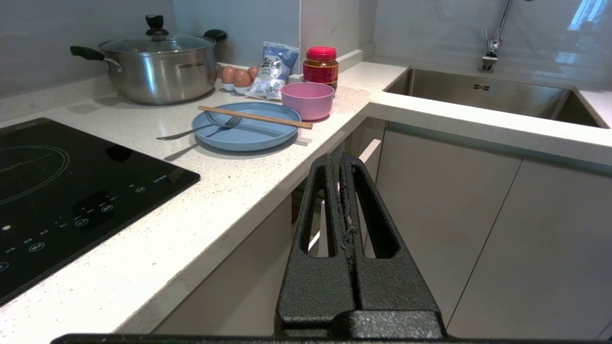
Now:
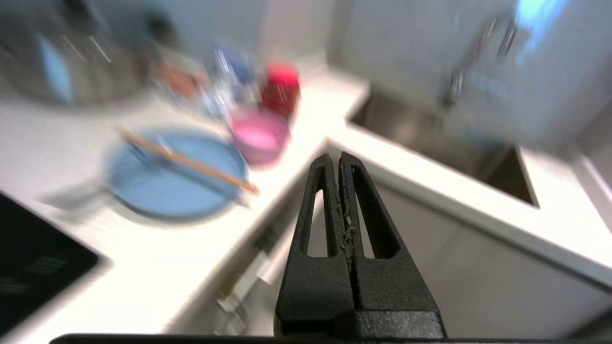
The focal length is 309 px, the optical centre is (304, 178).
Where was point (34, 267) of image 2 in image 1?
[154, 181]
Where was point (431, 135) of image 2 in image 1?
[479, 99]
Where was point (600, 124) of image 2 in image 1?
out of view
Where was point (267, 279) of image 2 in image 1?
hidden
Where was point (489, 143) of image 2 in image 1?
[543, 93]
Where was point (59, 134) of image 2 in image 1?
[156, 119]
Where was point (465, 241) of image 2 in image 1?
[528, 175]
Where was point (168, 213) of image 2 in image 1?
[242, 148]
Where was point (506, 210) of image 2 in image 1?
[563, 131]
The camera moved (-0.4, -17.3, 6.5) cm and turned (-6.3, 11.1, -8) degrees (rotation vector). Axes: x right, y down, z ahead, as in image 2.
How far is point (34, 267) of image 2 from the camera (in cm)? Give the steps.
Same point in image 1: (154, 181)
Lens distortion: small
Without the rotation = (154, 181) rotated by (6.3, -11.1, 8) degrees = (73, 117)
Shift in y = 117 - 267 = -150 px
Pixels from centre = 117 - 178 = -61 px
Depth = (focal length × move down - pixels from centre × move ahead) / shift = (309 × (-17.3) - (-61) × 6.5) / (-150) = (-5345.7 - (-396.5)) / (-150) = -4949.2 / (-150) = 33.0 cm
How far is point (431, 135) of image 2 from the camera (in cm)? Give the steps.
Same point in image 1: (479, 99)
Lens distortion: small
Without the rotation = (479, 99) rotated by (6.3, -11.1, 8) degrees = (421, 90)
Shift in y = 90 - 135 = -45 px
Pixels from centre = 90 - 178 = -88 px
Depth = (focal length × move down - pixels from centre × move ahead) / shift = (309 × (-17.3) - (-88) × 6.5) / (-45) = (-5345.7 - (-572)) / (-45) = -4773.7 / (-45) = 106.1 cm
